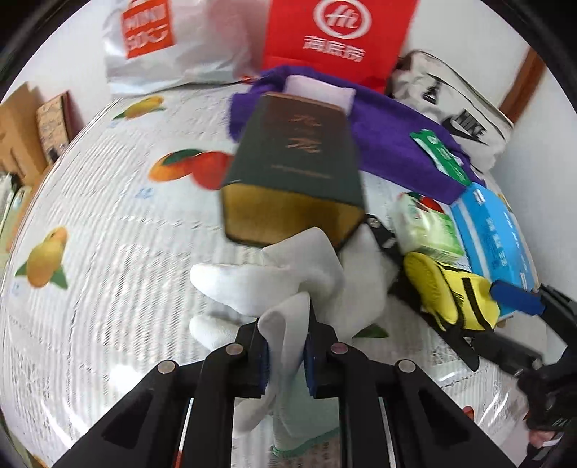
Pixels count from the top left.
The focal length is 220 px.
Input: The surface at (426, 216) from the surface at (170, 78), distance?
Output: Approx. 37.8 centimeters.
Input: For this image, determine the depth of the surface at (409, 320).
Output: Approx. 14.8 centimeters.
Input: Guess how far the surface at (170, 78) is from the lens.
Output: Approx. 22.3 centimeters.
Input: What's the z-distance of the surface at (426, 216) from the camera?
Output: Approx. 16.2 centimeters.
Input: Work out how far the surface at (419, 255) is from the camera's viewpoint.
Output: Approx. 15.3 centimeters.
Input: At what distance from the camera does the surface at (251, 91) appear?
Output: Approx. 20.1 centimeters.
